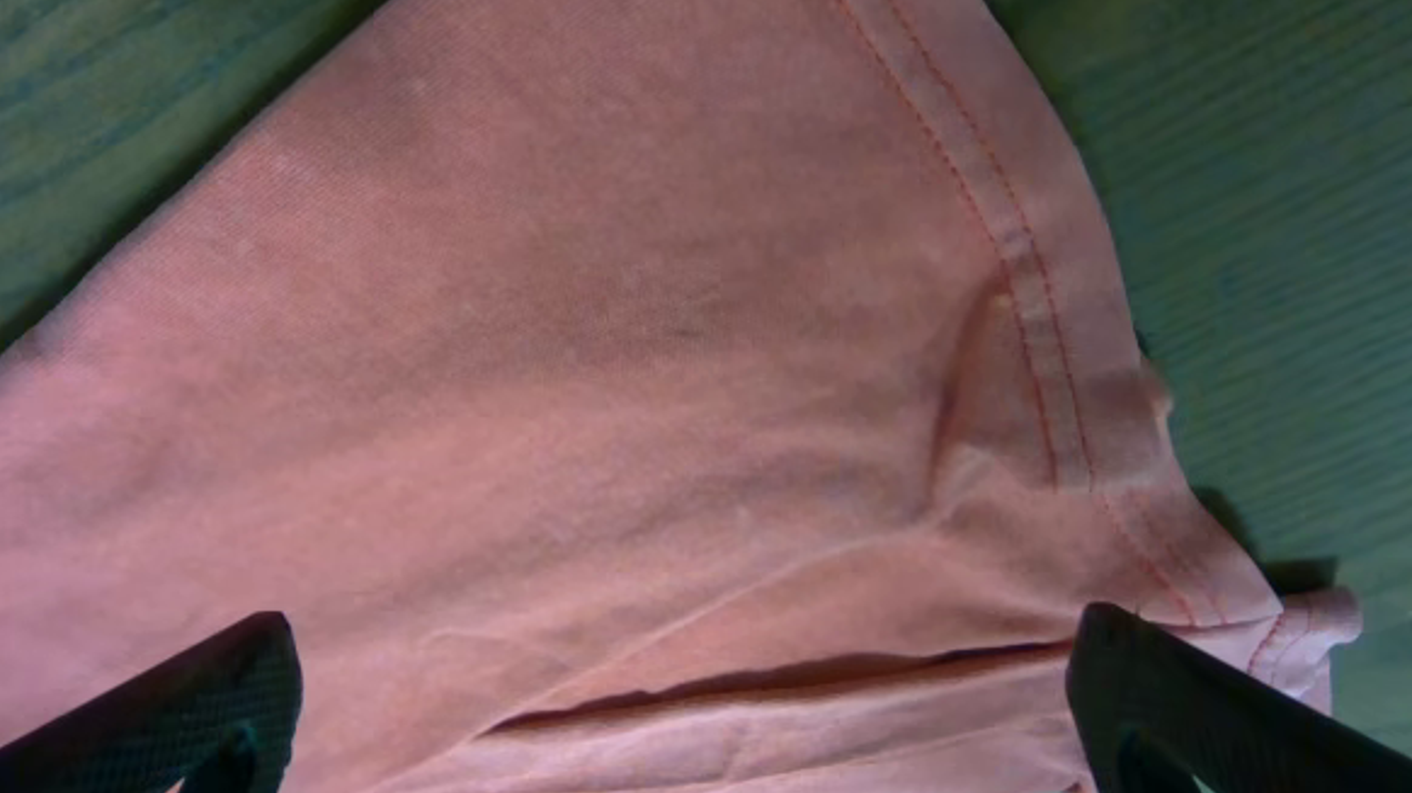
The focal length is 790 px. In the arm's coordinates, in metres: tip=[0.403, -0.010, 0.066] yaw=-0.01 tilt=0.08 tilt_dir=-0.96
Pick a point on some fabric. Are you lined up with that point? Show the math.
Fabric: pixel (600, 377)
Where the gripper would land: (661, 375)
Offset right in the picture: about -0.012 m
Offset up in the picture: about 0.000 m
Picture right, in the arm's axes = (cos(yaw), sin(yaw)) = (cos(-0.01), sin(-0.01)) = (1.000, -0.010)
Picture up, in the arm's axes = (-sin(yaw), cos(yaw)) = (0.010, 1.000)
Move = offset right * picture right + offset up * picture up = -0.012 * (1.000, -0.010) + 0.000 * (0.010, 1.000) = (-0.012, 0.000) m
Goal = tip + move = (0.403, -0.010) + (-0.012, 0.000) = (0.391, -0.010) m
Distance to move = sqrt((-0.012)^2 + 0.000^2) = 0.012 m
Lined up (within 0.02 m)? 0.012 < 0.02, so yes
